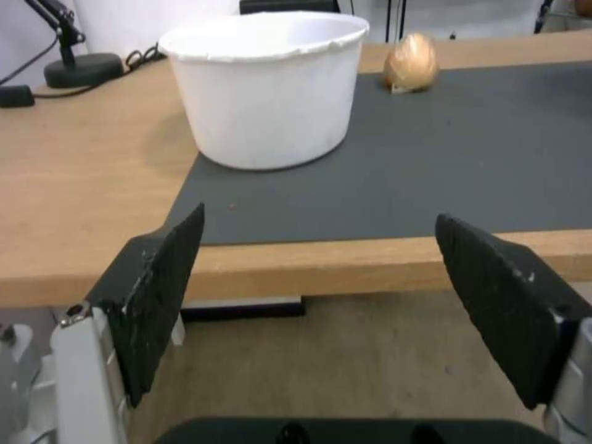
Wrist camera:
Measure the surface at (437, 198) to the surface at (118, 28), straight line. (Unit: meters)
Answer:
0.84 meters.
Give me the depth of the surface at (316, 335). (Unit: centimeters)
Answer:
113 centimeters.
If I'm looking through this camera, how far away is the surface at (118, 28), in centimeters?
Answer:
76 centimeters.
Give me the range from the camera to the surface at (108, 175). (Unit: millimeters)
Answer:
345 millimeters.
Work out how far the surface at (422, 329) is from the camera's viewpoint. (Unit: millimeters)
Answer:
1134 millimeters.
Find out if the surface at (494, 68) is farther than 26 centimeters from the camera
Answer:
Yes.
